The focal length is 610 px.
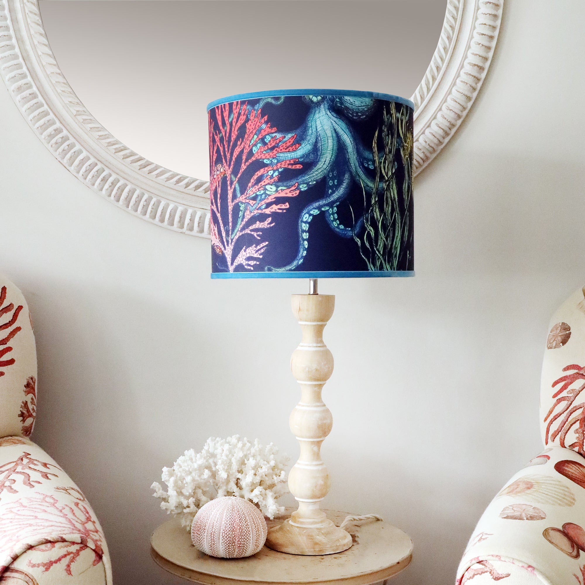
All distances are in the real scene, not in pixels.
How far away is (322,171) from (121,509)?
96cm

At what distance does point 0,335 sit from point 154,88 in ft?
2.03

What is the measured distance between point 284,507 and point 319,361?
0.30 meters

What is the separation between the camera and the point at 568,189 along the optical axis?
1.34 meters

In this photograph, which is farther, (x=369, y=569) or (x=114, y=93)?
(x=114, y=93)

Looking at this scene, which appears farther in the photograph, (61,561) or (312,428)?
(312,428)

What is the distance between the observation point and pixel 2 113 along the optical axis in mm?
1352

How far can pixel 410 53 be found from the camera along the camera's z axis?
1.32m

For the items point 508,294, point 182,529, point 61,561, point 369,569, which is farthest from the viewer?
point 508,294

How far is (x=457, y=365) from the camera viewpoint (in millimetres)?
1376

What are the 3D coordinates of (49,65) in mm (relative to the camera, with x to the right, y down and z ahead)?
(-524, -489, 1320)

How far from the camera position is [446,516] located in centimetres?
140

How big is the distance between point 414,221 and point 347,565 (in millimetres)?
737

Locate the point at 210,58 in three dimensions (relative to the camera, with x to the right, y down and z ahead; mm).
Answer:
(-180, -516, 1347)

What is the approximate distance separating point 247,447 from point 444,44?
93 centimetres

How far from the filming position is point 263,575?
959 millimetres

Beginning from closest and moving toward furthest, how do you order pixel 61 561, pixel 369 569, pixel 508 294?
pixel 61 561
pixel 369 569
pixel 508 294

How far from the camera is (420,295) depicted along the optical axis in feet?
4.50

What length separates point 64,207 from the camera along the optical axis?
4.49 feet

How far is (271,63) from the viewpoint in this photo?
4.40 feet

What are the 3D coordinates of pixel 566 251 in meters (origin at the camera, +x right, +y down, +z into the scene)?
(0.60, -0.09, 1.34)

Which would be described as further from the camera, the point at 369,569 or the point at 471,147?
the point at 471,147

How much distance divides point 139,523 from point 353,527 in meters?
0.54
